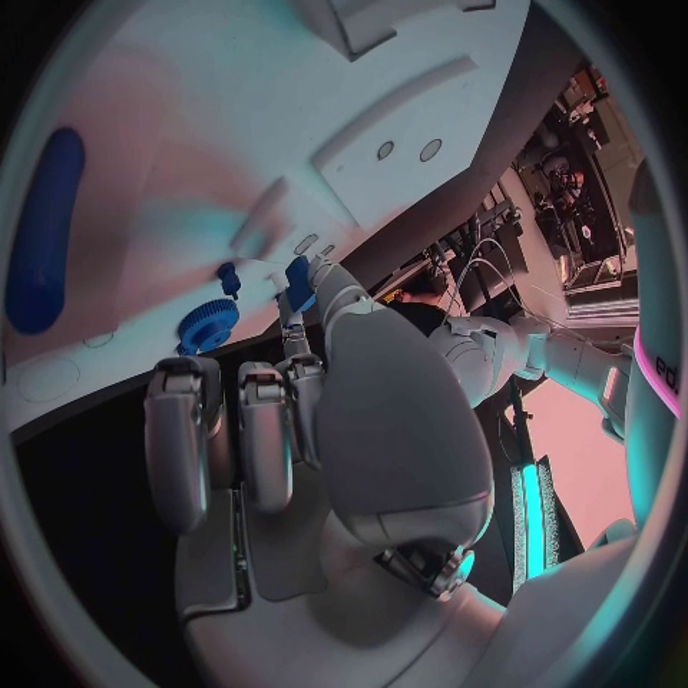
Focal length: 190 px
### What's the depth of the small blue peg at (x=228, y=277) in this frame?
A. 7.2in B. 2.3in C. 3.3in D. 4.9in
D

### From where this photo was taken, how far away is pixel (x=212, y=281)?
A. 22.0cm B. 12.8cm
B

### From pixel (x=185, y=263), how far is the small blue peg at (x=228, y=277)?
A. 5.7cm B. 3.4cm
B

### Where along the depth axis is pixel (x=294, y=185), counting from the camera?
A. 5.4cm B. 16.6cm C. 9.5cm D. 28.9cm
C

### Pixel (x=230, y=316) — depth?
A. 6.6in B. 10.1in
A

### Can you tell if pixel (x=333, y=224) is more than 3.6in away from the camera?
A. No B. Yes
B

